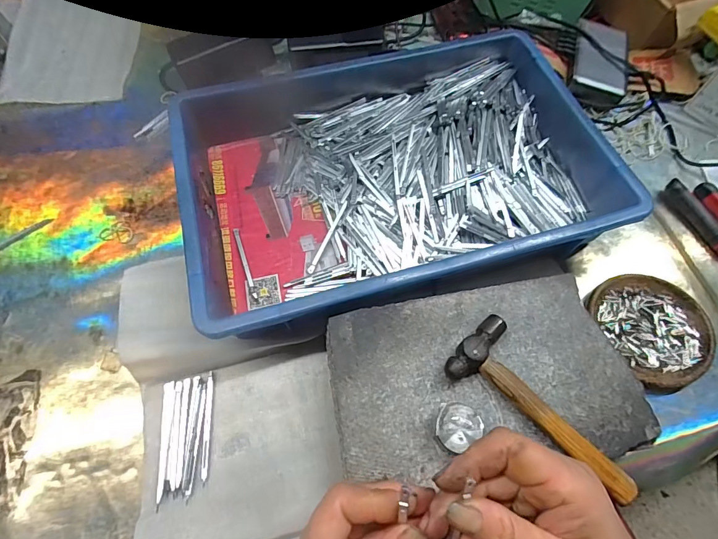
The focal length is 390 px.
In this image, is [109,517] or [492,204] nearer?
[109,517]

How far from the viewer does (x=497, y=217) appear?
0.413 meters

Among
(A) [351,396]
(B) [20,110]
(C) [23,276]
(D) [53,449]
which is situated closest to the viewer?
(A) [351,396]

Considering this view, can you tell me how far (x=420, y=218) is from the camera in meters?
0.412

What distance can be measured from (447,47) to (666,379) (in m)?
0.422

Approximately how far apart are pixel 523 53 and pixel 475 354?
0.384 meters

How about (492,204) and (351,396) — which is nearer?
(351,396)

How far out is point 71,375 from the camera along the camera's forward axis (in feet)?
1.242

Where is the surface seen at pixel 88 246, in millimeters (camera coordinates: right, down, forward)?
(-302, -25, 442)

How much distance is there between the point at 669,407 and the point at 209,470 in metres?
0.427

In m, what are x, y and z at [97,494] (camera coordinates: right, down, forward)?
(-0.222, 0.191, 0.336)

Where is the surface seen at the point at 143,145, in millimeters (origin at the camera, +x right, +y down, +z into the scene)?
(-275, -158, 503)

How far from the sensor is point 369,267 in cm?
40.6

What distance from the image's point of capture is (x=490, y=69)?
0.492 metres

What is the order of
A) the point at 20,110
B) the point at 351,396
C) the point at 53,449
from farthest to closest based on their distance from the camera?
the point at 20,110
the point at 53,449
the point at 351,396

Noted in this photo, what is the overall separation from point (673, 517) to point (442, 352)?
814 millimetres

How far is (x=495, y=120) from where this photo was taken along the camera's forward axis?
0.460 m

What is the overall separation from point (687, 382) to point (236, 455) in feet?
1.369

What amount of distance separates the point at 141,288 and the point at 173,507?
0.201 m

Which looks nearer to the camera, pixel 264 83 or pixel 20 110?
pixel 264 83

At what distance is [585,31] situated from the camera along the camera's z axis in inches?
21.57

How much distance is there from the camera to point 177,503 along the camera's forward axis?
0.327 m

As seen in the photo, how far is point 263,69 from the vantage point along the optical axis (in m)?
0.552
